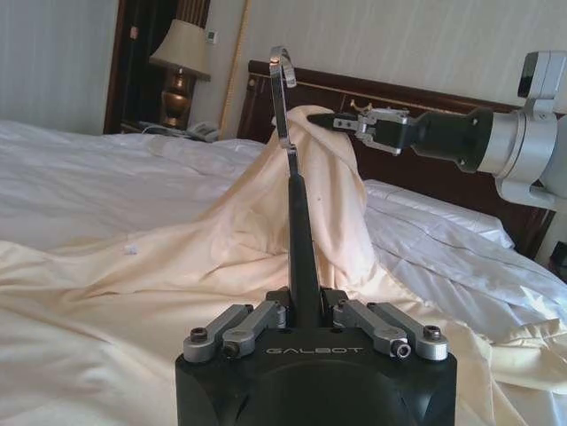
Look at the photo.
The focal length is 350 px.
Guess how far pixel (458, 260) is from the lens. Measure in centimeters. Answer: 89.9 cm.
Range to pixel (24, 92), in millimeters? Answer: 2877 mm.
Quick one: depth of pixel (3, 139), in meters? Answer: 0.997 m.
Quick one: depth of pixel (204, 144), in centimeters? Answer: 171.3 cm.
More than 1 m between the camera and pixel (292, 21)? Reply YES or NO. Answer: YES.
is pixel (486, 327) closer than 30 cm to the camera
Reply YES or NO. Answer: NO.
